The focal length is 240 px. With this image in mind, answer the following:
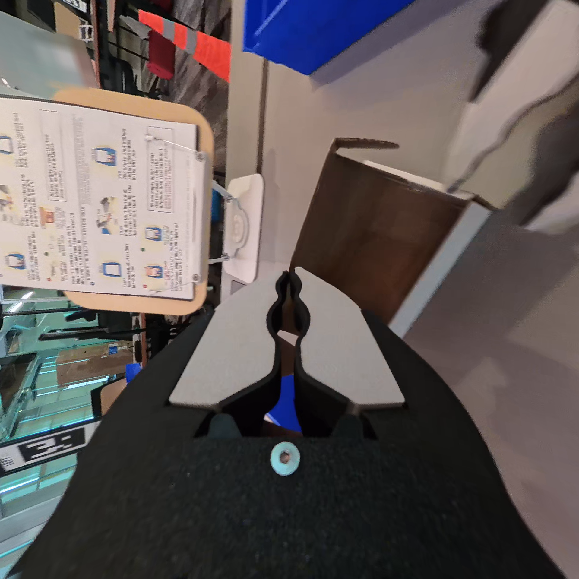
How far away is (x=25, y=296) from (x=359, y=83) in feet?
20.548

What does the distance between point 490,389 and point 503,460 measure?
0.058 m

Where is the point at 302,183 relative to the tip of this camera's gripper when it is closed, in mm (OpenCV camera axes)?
(21, -160, 247)

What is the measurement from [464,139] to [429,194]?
0.052m

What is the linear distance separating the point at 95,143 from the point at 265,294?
0.453 meters

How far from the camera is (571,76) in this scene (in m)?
0.108

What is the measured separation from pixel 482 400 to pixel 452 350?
46 millimetres

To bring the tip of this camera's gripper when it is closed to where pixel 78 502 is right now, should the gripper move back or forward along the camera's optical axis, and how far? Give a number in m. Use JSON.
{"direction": "back", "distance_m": 0.097}

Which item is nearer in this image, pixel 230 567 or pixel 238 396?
pixel 230 567

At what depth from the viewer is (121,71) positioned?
3375mm

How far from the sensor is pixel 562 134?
0.171 m

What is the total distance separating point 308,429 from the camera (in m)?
0.281

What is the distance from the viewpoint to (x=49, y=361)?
4.913 m

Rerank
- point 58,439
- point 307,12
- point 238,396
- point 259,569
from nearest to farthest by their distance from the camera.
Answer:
point 259,569 → point 238,396 → point 307,12 → point 58,439

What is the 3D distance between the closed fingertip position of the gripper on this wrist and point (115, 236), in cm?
39.2

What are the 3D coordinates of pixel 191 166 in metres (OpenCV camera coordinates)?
(-0.158, -0.197, 0.390)

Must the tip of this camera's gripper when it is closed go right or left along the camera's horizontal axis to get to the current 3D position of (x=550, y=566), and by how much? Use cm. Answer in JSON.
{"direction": "right", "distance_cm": 4.4}

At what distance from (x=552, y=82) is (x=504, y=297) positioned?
14.5 centimetres

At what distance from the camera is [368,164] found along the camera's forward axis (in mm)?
228

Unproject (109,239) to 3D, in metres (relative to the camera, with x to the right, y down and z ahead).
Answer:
(-0.297, -0.082, 0.400)

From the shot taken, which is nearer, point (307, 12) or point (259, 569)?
point (259, 569)

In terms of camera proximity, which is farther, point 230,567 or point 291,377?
point 291,377

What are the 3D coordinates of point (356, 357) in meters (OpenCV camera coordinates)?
(0.021, 0.021, 0.075)

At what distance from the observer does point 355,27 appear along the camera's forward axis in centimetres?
27.8

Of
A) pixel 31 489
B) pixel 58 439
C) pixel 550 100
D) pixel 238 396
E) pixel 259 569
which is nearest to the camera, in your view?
pixel 259 569

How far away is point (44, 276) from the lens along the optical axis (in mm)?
406

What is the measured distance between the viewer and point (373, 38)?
282mm
